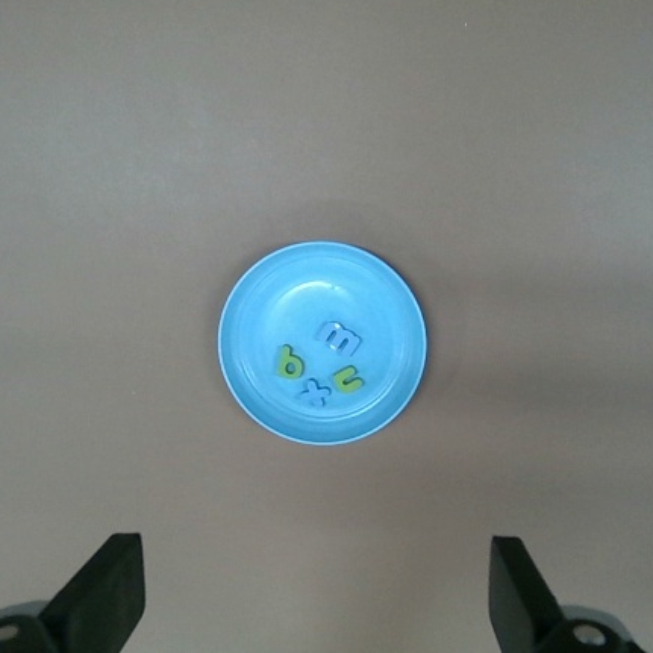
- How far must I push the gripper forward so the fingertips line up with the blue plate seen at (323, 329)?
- 42.1 centimeters
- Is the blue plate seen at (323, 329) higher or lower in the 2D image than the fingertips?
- higher
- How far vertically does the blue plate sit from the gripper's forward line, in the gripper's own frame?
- up by 4.3 centimeters
